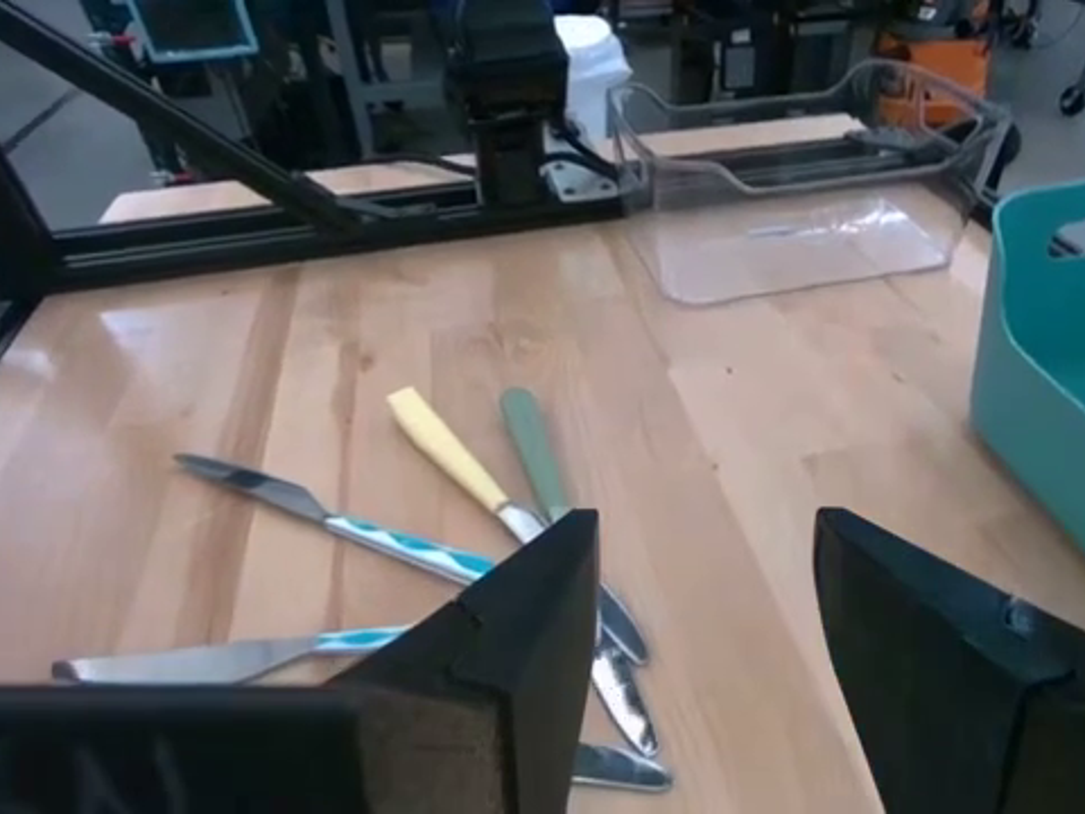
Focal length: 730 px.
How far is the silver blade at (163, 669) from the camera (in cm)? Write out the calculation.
Actual span ≈ 9.4 cm
Edge pixels: (67, 680), (303, 654)
Apparent span = √((303 − 67)² + (680 − 654)²) = 237 px
Depth = focal length × actual span / apparent span = 730 × 9.4 / 237 = 29.0 cm
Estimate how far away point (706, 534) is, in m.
0.343
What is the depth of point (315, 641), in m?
0.300
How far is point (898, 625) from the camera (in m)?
0.079
